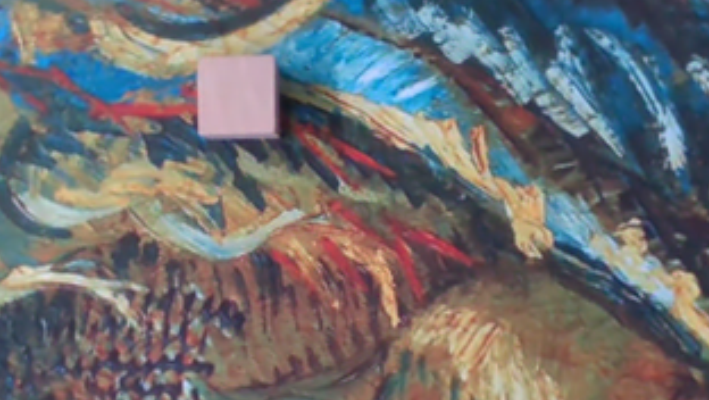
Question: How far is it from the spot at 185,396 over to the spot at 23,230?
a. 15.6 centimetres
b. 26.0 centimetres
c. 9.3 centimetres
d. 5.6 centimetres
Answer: c.

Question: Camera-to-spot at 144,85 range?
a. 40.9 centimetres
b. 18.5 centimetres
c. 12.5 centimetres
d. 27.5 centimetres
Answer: a.

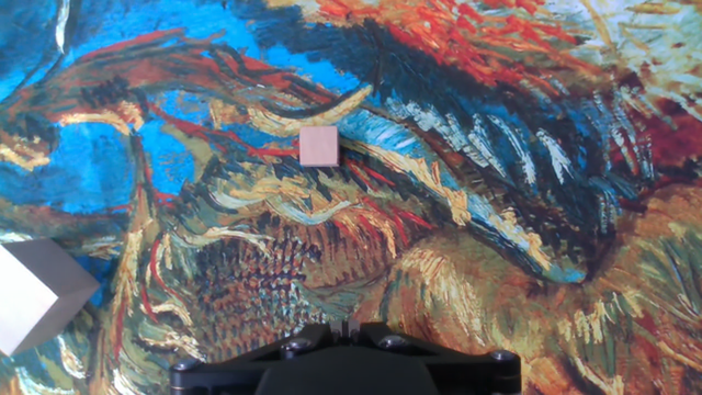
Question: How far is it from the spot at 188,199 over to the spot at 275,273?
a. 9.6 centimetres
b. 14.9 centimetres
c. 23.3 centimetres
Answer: a.

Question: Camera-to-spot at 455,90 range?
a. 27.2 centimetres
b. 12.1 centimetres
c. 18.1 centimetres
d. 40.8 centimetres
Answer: d.

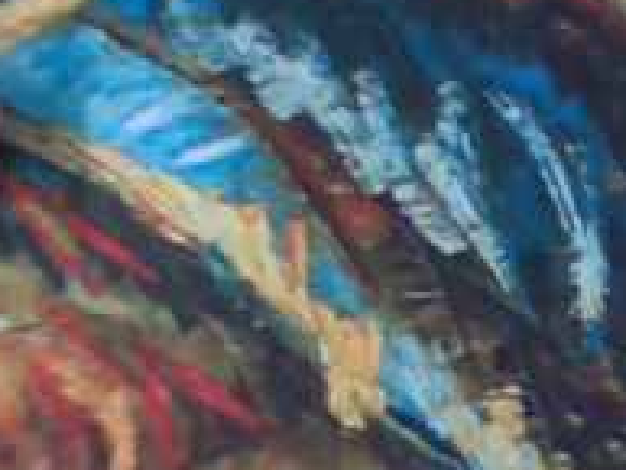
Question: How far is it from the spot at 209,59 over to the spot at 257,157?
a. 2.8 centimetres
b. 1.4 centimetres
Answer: a.

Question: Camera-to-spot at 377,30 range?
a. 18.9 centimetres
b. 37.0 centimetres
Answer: b.

